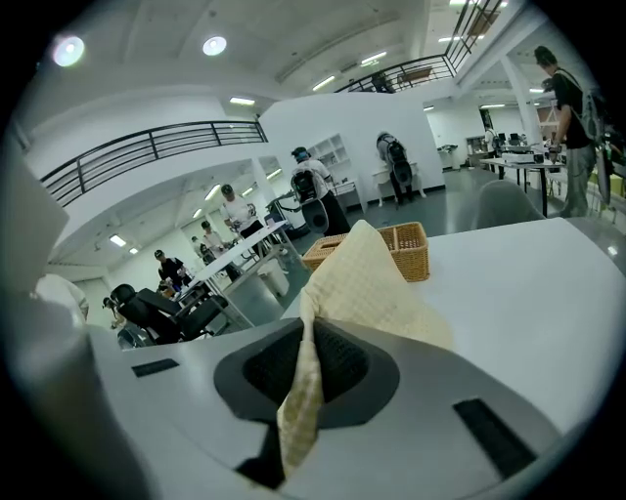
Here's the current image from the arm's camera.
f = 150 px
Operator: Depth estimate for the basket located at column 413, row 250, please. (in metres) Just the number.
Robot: 0.26
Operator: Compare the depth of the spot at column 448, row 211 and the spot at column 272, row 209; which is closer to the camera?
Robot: spot at column 448, row 211
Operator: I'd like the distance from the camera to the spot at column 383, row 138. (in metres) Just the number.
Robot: 2.44
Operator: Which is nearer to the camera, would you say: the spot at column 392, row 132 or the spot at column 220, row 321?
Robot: spot at column 220, row 321
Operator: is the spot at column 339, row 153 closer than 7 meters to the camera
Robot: Yes
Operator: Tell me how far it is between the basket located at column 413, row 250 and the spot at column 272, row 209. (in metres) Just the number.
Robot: 3.44
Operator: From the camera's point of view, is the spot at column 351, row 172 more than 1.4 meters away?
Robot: Yes
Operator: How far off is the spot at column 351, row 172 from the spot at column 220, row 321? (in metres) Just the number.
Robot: 3.94
